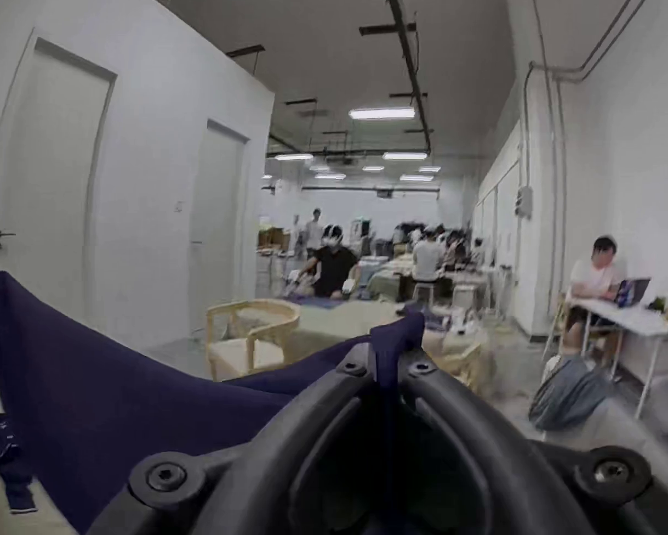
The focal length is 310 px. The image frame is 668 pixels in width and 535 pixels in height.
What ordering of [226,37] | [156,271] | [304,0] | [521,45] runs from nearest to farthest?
[156,271], [521,45], [304,0], [226,37]

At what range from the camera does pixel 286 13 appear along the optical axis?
4.56 meters

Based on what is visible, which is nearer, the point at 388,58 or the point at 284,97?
the point at 388,58

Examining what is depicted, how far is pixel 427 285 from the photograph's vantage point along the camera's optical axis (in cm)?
480.5

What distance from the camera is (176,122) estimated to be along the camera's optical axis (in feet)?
8.36

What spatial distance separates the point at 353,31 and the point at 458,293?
5441mm

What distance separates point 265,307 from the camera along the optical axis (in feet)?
6.93

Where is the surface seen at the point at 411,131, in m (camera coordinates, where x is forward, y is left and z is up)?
(7.661, -2.050, 3.638)

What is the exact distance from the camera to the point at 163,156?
98.77 inches

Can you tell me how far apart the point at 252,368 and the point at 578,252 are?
3.39 metres

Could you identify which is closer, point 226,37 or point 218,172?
point 218,172

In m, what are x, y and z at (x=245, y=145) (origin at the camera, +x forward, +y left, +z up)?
(3.707, 1.173, 1.498)

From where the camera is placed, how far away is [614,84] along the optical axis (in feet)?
5.76

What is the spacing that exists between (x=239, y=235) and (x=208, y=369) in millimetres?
1845

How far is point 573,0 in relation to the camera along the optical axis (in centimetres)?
201.9

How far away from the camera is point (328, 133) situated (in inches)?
344.56

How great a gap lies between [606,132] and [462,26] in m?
3.92

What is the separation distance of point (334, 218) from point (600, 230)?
20.585ft

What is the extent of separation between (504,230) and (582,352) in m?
3.28

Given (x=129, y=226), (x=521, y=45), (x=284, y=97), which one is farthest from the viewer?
(x=284, y=97)

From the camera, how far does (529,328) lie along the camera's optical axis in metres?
3.16

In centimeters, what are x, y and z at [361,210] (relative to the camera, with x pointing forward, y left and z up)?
(774.7, -69.4, 141.7)

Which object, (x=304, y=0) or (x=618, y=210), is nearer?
(x=618, y=210)
